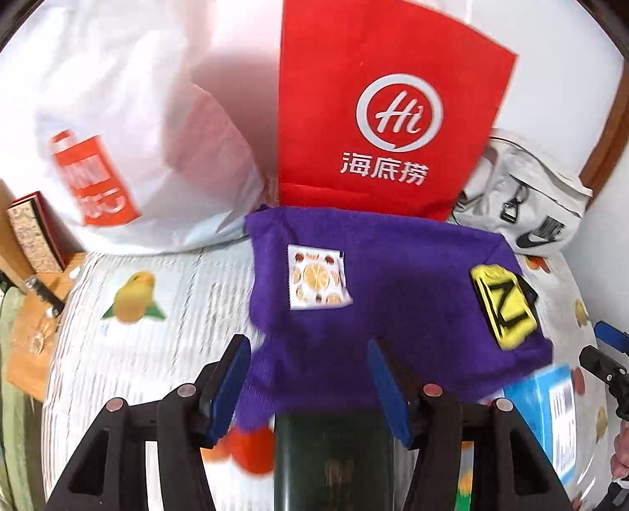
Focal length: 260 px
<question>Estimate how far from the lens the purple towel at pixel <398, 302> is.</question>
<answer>about 262 mm</answer>
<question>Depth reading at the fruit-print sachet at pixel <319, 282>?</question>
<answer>about 251 mm</answer>
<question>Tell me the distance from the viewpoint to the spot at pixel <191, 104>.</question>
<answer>about 152 mm</answer>
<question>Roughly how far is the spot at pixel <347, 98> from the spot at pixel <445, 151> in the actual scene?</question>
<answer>about 119 mm</answer>
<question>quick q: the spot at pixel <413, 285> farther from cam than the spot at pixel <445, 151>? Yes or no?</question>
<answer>yes</answer>
